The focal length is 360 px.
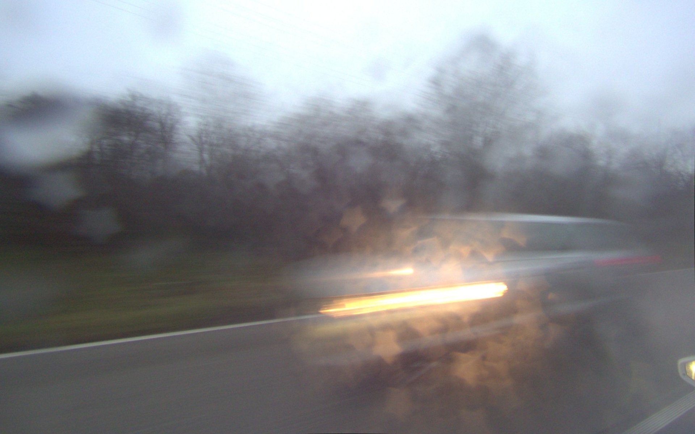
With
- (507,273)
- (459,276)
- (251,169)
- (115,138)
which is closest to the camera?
(507,273)

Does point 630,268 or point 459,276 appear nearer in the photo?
point 459,276

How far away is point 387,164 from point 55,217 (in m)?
8.85

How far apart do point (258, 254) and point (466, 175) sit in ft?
31.0

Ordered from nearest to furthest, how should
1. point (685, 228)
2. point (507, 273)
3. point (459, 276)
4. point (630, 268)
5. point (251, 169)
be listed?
point (507, 273) < point (459, 276) < point (630, 268) < point (251, 169) < point (685, 228)

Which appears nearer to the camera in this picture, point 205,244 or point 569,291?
point 569,291

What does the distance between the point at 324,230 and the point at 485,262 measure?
641 cm

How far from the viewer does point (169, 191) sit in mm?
8734

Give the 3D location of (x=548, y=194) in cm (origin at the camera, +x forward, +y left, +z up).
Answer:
(1700, -947, 114)

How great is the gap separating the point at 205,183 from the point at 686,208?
33333 millimetres

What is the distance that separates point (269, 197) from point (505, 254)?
22.7 feet

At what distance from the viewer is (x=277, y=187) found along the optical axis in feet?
36.3

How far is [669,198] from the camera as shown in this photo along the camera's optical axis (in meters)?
26.9

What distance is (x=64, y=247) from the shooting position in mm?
7321

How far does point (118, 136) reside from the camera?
818 cm

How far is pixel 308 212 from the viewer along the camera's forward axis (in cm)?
1007

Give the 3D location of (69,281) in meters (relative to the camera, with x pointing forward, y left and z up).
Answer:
(6.77, 5.33, -1.13)

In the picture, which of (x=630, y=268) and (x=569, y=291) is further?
(x=630, y=268)

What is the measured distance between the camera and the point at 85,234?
314 inches

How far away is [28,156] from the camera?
7564 millimetres

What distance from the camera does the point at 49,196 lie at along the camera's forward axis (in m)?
7.64

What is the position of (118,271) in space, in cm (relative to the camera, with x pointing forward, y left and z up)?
(729, 474, -102)

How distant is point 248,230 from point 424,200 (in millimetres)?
6399
